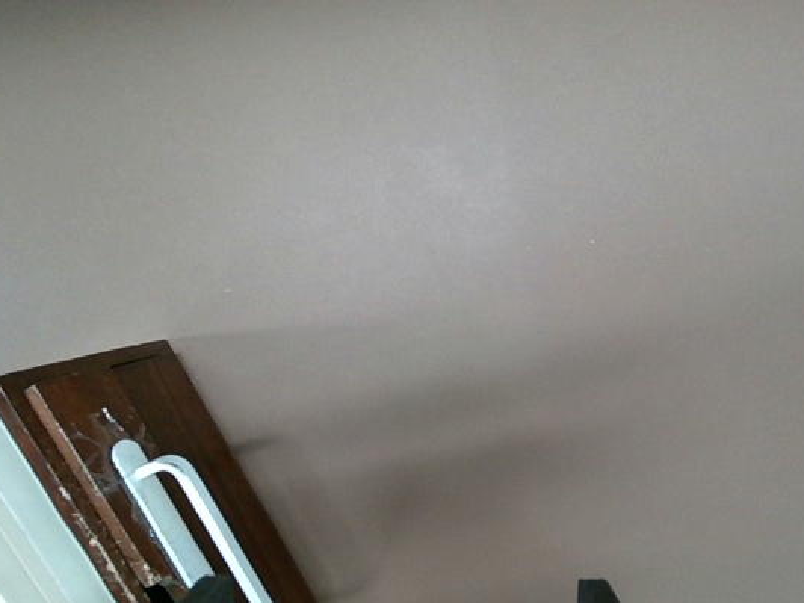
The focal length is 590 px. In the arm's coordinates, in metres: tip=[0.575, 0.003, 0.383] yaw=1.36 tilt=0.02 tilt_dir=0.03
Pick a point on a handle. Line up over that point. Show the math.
Handle: pixel (206, 558)
Spot straight below the gripper: (426, 349)
Offset right in the picture ≈ -0.164 m
Offset up in the picture ≈ -0.133 m
Picture right, in the arm's axes = (cos(yaw), sin(yaw)) = (cos(1.36), sin(1.36)) = (0.209, 0.978)
Picture up, in the arm's axes = (-sin(yaw), cos(yaw)) = (-0.978, 0.209)
Move = offset right · picture right + offset up · picture up = -0.164 · (0.209, 0.978) + (-0.133) · (-0.978, 0.209) = (0.096, -0.188) m
Goal = tip + move = (0.575, 0.003) + (0.096, -0.188) = (0.671, -0.185) m
Distance to move = √(0.096² + (-0.188)²) = 0.211 m
Lined up to begin with (within 0.02 m)? 0.211 ≥ 0.02, so no
